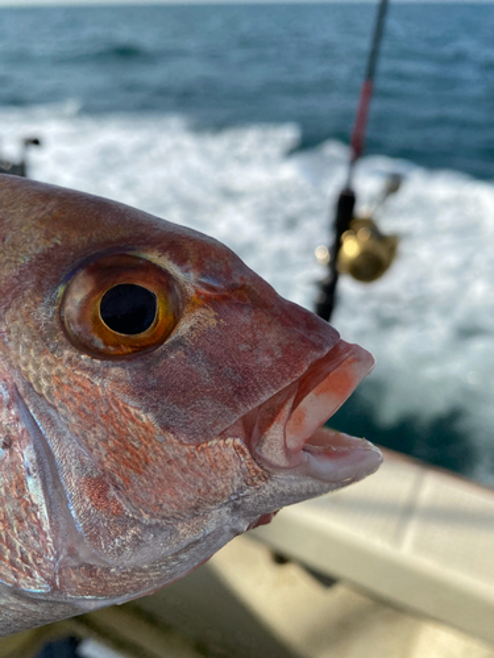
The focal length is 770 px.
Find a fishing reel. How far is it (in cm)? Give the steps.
Location: (368, 242)
Opposite edges: (355, 278), (393, 174)
Apparent size = √((393 − 355)² + (278 − 174)²) = 111 px
True size ≈ 13.0 cm
Depth = focal length × true size ÷ apparent size = 770 × 13.0 ÷ 111 = 90.2 cm
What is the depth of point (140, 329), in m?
0.306
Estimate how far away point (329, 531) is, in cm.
66.7
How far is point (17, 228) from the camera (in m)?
0.320
